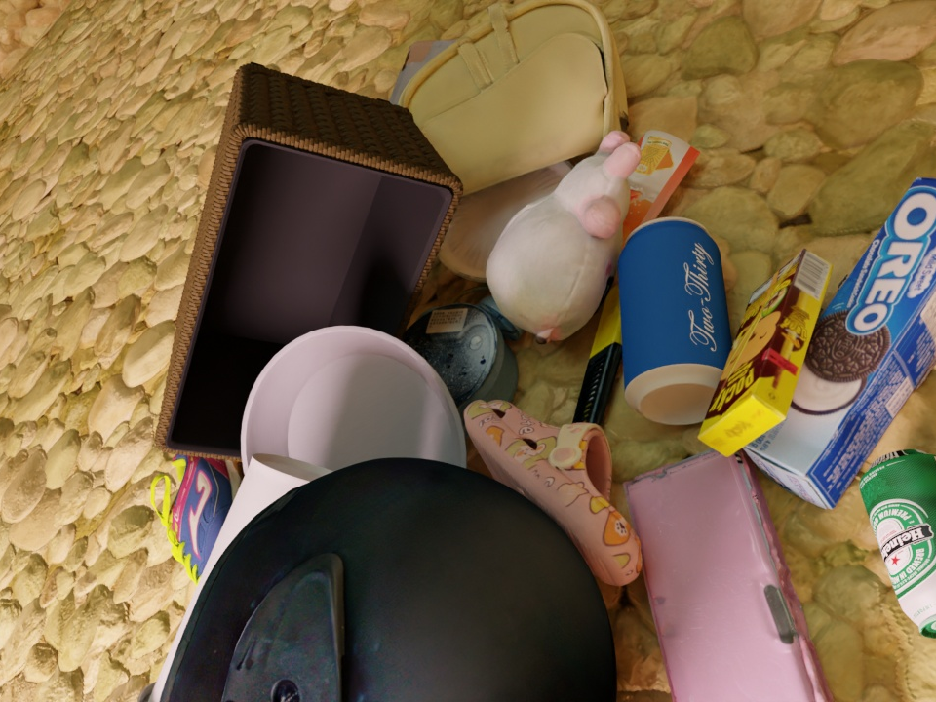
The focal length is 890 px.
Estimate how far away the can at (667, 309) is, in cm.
67.1
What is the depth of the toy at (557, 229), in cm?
73.7
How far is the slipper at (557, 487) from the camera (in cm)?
64.0
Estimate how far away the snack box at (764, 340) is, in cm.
58.8
